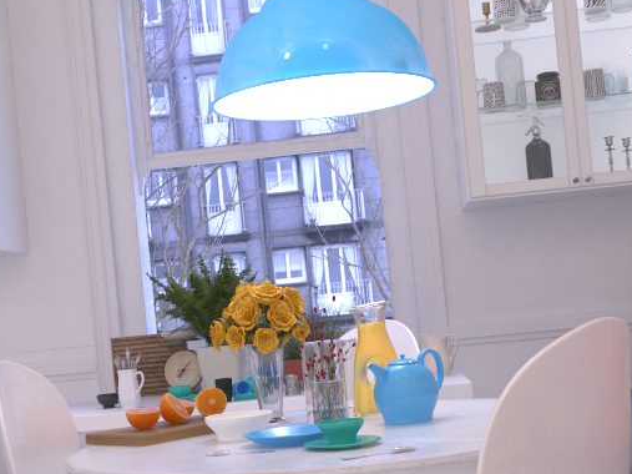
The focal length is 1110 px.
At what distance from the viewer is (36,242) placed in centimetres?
460

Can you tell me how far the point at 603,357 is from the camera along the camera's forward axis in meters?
1.47

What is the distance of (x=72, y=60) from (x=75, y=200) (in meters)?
0.58

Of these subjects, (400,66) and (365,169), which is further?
(365,169)

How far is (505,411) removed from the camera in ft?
4.46

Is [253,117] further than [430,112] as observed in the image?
No

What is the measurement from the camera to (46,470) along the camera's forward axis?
7.87ft

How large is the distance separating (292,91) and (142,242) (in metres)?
1.82

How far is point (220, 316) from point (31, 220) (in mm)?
1138

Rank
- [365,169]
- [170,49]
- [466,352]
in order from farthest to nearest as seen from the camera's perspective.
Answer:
[365,169] → [170,49] → [466,352]

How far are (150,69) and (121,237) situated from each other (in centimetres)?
74

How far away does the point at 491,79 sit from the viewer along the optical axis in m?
4.11

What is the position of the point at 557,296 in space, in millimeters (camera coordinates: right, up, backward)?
(965, -238, -4437)

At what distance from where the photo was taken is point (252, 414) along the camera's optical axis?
2417 mm

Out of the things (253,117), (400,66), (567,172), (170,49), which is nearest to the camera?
(400,66)

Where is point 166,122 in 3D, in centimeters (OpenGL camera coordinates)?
(-64, 48, -474)

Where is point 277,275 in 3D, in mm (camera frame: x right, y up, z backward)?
(-277, -273, -7877)

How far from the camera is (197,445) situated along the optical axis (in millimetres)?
2284

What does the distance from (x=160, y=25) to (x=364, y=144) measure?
101 centimetres

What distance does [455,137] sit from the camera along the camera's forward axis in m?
4.45

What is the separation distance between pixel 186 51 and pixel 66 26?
19.9 inches

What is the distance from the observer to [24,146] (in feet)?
15.2

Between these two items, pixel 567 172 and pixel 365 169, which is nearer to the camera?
pixel 567 172
